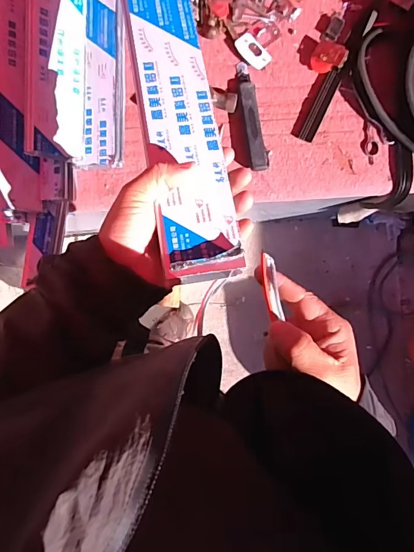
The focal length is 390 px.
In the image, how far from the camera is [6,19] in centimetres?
51.5

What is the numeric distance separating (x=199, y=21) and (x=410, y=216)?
1.065 metres

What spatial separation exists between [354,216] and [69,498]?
3.568ft

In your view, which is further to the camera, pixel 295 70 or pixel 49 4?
pixel 295 70

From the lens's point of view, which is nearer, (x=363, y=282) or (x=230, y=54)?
(x=230, y=54)

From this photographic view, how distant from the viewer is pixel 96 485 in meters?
0.141

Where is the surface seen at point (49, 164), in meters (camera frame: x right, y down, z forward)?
(-0.220, -0.156, 0.543)

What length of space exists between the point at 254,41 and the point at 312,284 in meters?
0.918

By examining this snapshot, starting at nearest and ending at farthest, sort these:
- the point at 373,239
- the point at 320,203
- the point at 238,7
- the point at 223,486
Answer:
the point at 223,486 < the point at 238,7 < the point at 320,203 < the point at 373,239

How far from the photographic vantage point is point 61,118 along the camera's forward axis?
498 millimetres

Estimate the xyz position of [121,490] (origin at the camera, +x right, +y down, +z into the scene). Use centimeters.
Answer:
(-3.1, 7.7, 14.4)

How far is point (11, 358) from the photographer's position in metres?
0.291

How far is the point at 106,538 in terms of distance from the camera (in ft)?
0.452

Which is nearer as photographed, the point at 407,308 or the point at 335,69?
the point at 335,69

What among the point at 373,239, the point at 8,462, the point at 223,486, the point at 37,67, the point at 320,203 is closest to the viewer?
the point at 8,462

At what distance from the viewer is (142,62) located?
35.0cm

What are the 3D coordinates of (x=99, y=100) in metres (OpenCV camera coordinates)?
(-0.146, -0.239, 0.527)

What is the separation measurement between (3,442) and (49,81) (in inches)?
17.57

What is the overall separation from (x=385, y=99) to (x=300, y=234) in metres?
0.731

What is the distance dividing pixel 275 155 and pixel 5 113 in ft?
1.287

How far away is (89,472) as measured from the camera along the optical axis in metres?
0.142

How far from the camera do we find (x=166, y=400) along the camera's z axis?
0.174 meters

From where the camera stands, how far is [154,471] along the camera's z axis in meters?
0.151
